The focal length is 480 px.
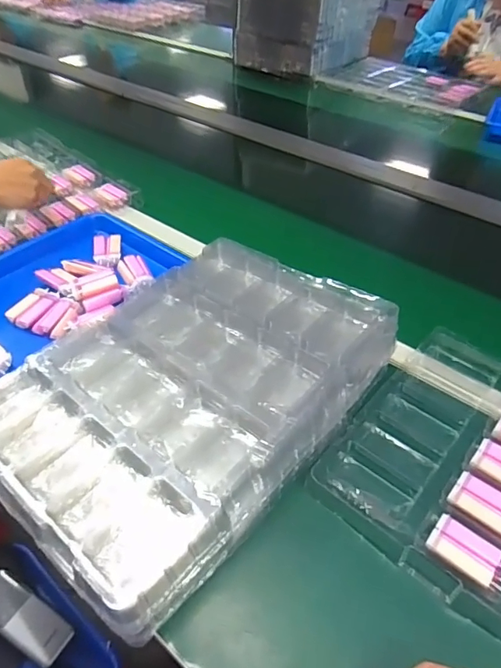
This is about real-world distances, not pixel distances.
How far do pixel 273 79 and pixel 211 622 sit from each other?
1.557 meters

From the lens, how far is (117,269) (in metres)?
0.734

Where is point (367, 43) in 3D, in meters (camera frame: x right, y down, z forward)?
(0.406, -1.009, 1.686)

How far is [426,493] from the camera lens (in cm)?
47.0

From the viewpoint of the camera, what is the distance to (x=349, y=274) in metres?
1.127

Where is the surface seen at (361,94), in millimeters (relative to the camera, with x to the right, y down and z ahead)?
(328, -704, 1430)

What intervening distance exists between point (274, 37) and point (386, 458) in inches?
55.91

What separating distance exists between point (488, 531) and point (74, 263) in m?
0.625

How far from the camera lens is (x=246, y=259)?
0.662 meters

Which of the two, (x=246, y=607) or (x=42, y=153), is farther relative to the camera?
(x=42, y=153)

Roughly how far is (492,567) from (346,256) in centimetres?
79.6

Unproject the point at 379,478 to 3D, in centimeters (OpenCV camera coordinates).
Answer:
(13.3, 15.0, 49.8)

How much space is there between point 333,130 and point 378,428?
157.6cm

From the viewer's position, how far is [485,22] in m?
1.541

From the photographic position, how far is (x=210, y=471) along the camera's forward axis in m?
0.455

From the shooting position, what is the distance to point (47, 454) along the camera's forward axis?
46.2 centimetres

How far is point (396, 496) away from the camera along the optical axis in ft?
1.575

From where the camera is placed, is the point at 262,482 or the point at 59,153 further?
the point at 59,153

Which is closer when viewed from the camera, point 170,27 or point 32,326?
point 32,326

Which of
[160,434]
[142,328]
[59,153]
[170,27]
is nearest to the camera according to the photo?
[160,434]

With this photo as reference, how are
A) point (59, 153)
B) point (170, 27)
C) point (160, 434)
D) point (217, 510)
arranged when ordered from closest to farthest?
point (217, 510), point (160, 434), point (59, 153), point (170, 27)

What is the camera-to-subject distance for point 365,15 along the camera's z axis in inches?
63.49

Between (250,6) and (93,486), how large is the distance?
1.519 metres
